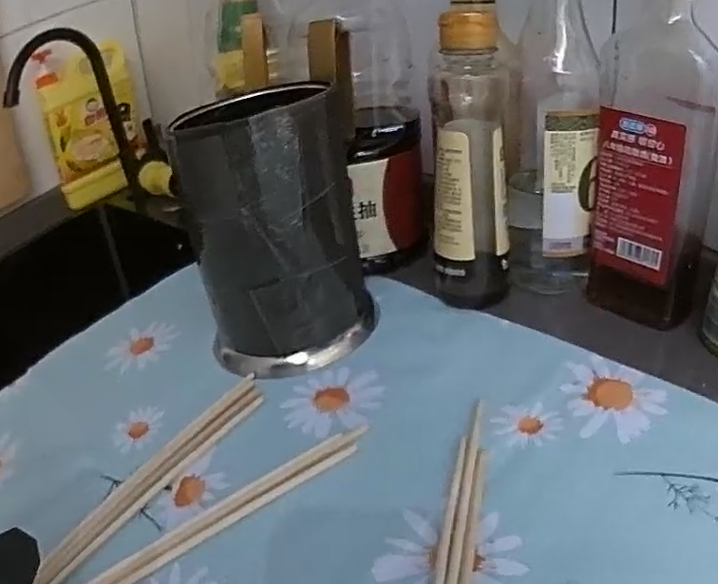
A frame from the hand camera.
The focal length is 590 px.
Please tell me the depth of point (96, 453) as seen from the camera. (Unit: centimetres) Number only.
33.5
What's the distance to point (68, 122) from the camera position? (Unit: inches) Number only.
30.7
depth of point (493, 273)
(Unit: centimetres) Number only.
38.4
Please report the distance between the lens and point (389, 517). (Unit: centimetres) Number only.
25.6
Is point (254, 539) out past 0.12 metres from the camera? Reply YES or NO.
YES
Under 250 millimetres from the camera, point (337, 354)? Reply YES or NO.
NO
